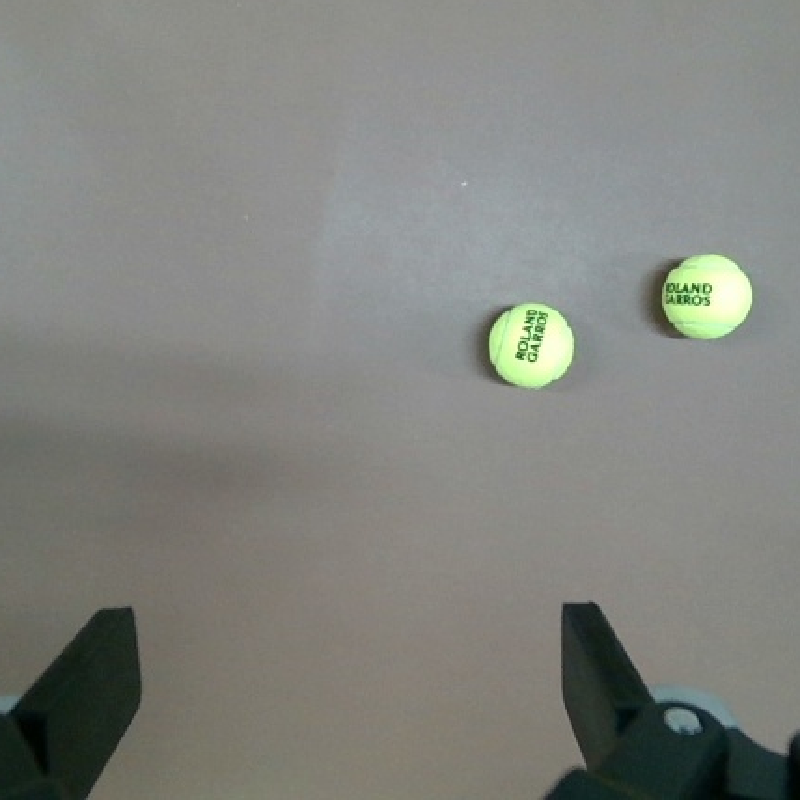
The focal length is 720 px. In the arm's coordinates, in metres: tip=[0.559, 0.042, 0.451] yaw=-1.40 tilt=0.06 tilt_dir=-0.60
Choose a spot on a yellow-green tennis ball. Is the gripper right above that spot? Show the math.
Yellow-green tennis ball: at (532, 344)
Where the gripper would land: (359, 385)
Offset right in the picture ≈ 0.135 m
Offset up in the picture ≈ 0.038 m
Picture right, in the arm's axes = (cos(yaw), sin(yaw)) = (cos(-1.40), sin(-1.40)) = (0.170, -0.985)
Picture up, in the arm's axes = (-sin(yaw), cos(yaw)) = (0.985, 0.170)
Move = offset right × picture right + offset up × picture up = 0.135 × (0.170, -0.985) + 0.038 × (0.985, 0.170) = (0.060, -0.127) m
New position = tip + move = (0.559, 0.042) + (0.060, -0.127) = (0.619, -0.085) m
Distance to move = √(0.060² + (-0.127)²) = 0.140 m
Lined up (within 0.02 m)? 0.140 ≥ 0.02, so no
